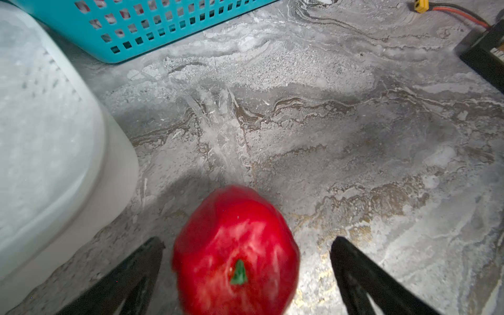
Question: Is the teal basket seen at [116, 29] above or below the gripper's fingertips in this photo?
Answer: above

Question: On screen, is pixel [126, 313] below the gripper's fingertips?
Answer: yes

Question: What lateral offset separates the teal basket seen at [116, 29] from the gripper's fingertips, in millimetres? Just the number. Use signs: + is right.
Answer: -106

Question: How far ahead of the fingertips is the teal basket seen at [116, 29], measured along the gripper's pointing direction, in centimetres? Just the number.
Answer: 10.4

